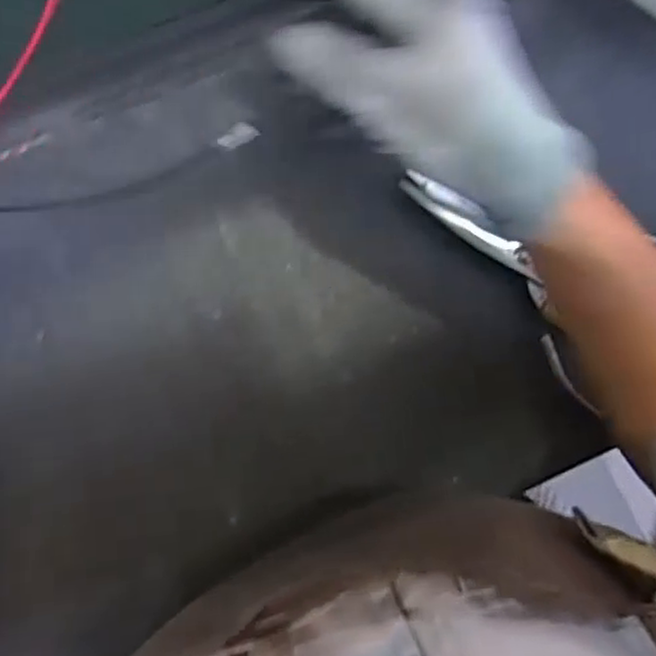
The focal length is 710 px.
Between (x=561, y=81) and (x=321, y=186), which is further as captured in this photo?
(x=561, y=81)

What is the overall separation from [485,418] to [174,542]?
0.634 feet

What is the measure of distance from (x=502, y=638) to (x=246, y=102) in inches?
12.25

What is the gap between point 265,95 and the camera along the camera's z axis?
0.414 meters

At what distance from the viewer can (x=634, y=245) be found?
1.014 feet

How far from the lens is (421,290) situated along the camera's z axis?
42.9 centimetres

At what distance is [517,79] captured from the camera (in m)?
0.292

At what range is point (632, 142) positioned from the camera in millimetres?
478

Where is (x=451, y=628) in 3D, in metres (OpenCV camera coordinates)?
(0.040, 0.099, 0.251)

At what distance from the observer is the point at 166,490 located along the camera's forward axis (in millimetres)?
416

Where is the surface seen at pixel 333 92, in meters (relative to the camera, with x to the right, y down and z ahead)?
(0.002, -0.099, 0.290)

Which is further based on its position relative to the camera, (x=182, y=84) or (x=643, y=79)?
(x=643, y=79)

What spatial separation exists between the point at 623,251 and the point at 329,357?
6.95 inches

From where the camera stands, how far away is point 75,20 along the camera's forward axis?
39.9 centimetres

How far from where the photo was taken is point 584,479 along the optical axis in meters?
0.567

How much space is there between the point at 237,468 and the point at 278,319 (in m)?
0.090

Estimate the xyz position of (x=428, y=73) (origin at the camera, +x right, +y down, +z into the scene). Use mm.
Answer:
(40, -103, 280)

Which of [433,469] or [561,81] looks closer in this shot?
[433,469]

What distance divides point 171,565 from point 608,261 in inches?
11.16

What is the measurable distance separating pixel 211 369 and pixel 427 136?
20.2 cm

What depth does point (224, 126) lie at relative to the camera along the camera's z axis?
0.415 metres
